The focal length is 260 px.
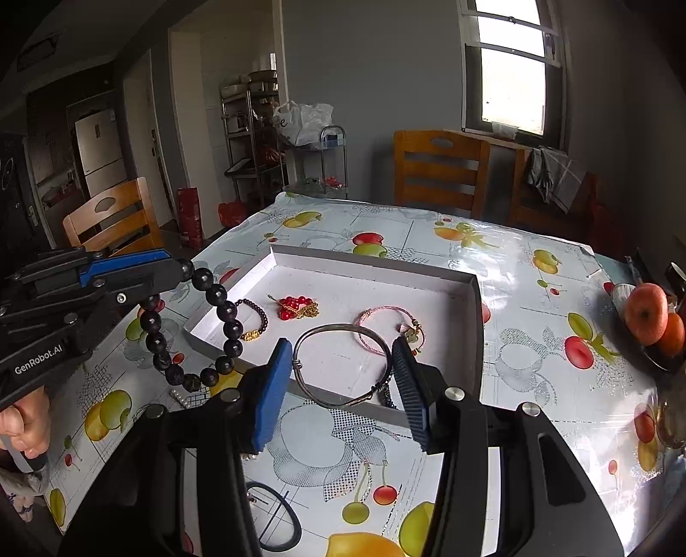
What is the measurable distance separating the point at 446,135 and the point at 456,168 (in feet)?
0.48

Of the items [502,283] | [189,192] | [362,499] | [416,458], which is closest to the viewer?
[362,499]

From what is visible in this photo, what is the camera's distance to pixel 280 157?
94.36 inches

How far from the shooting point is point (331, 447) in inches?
7.23

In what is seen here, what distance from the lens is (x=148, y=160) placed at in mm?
2307

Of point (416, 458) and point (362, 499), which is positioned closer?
point (362, 499)

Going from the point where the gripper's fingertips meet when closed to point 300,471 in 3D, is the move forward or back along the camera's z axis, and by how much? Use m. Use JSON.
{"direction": "forward", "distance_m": 0.036}

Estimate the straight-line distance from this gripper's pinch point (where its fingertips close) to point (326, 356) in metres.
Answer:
0.14

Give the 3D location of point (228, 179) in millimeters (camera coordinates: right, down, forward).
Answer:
(-1098, -1008, 2313)

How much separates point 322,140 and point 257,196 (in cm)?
170.5

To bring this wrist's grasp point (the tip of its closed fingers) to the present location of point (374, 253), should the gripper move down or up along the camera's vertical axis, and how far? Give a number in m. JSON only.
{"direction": "up", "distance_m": 0.081}

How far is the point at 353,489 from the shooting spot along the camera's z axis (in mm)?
152

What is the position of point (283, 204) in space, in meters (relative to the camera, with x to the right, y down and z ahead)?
(-0.137, -0.187, 0.618)

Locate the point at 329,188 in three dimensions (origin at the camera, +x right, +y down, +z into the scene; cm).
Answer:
(-4.6, -43.0, 117.1)

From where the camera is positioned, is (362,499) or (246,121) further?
(246,121)

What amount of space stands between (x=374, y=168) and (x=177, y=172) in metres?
1.82

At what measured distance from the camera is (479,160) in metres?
0.90

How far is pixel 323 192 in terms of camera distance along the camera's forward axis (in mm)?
1158

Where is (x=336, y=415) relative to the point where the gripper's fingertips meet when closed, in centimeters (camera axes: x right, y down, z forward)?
(-0.4, 7.9, 7.8)

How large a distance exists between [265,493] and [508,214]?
1208 mm

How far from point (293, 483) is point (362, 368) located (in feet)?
0.42

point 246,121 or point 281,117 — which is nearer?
point 281,117

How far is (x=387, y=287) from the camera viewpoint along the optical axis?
339mm

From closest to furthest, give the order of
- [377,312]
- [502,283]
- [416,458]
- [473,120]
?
1. [416,458]
2. [377,312]
3. [502,283]
4. [473,120]

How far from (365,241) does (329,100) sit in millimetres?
1097

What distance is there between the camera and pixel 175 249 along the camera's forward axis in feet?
6.98

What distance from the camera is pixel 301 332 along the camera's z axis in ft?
0.94
